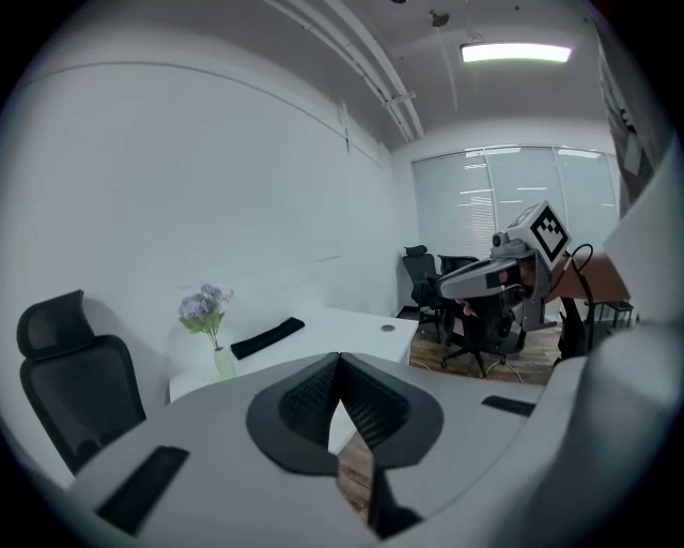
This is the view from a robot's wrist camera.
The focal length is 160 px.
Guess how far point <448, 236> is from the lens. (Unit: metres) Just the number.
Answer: 2.039
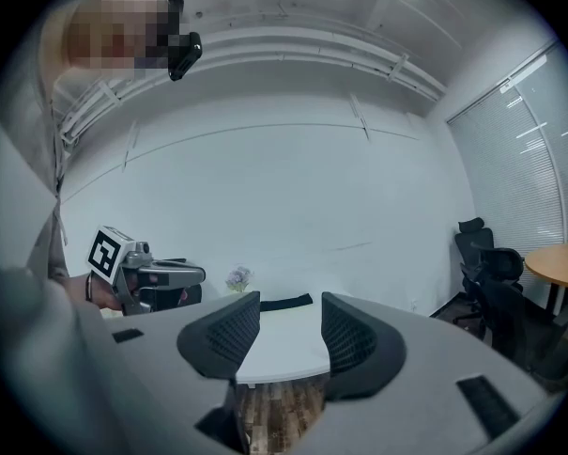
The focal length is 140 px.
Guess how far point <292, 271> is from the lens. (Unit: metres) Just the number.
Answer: 0.963
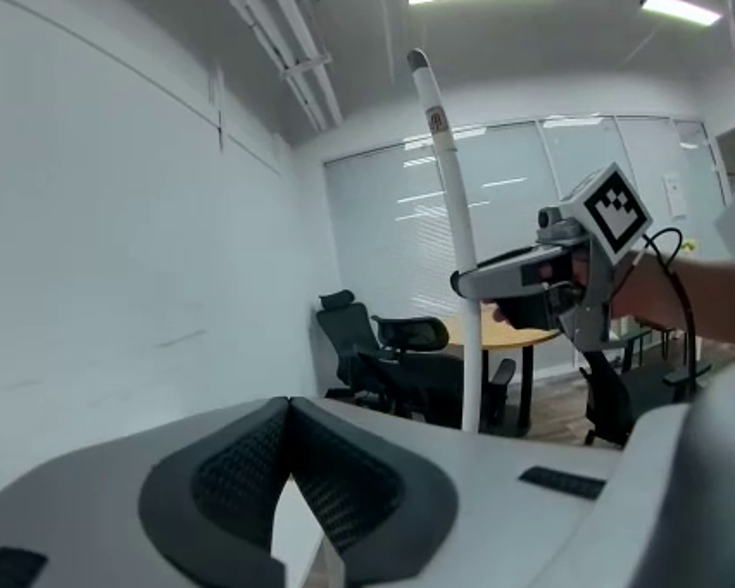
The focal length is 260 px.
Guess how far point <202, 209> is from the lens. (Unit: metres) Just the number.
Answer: 0.960
